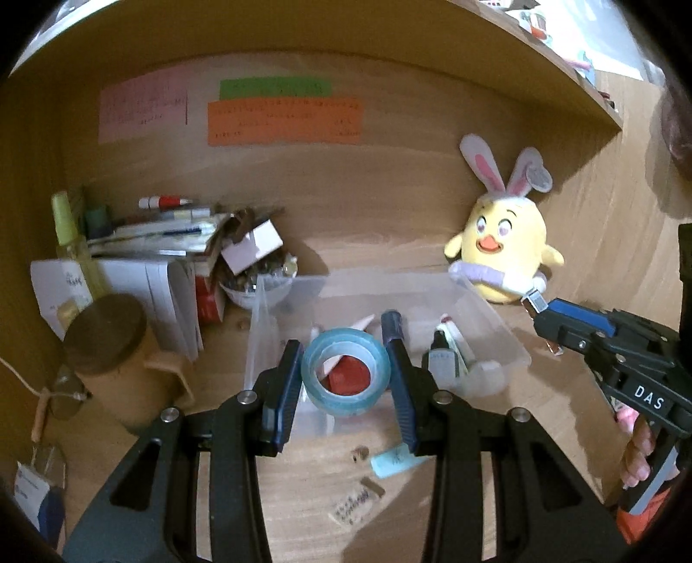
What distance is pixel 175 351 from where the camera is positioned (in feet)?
0.777

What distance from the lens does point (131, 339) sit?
142 millimetres

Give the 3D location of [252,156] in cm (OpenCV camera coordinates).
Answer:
(-12.4, -16.5, 31.1)

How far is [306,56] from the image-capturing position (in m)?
0.251

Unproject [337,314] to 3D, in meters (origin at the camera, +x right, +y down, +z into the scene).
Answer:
(-0.010, 0.042, 0.332)

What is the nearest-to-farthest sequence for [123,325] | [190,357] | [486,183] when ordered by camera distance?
[123,325]
[190,357]
[486,183]

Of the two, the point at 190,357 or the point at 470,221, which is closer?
the point at 190,357

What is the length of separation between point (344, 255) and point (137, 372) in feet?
1.127

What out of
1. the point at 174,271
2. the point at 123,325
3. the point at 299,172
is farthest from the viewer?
the point at 299,172

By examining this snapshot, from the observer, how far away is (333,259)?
0.432m

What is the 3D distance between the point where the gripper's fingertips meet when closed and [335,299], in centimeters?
18.8

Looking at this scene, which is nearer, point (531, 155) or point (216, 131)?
point (216, 131)

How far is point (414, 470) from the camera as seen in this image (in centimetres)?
18.8

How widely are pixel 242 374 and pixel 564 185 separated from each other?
1.799ft

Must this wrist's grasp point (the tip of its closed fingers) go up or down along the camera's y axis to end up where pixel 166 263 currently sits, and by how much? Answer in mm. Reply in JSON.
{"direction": "up", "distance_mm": 50}

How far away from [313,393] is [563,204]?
471 mm

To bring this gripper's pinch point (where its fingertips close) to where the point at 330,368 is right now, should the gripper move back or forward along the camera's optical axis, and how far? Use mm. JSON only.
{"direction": "forward", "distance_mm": 128}

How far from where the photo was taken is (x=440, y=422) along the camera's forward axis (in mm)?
70

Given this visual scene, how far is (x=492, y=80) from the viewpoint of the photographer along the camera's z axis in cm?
26.2

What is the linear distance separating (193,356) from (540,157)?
0.608 metres

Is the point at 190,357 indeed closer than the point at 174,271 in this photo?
No

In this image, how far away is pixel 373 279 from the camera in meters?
0.311

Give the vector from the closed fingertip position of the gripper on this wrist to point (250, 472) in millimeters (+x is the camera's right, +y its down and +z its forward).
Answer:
(-23, 13, -81)

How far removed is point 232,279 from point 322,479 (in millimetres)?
245

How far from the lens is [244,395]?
7.7cm

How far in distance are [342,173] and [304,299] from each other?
0.187 meters

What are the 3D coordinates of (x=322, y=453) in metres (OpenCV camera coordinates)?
(-0.021, 0.155, 0.201)
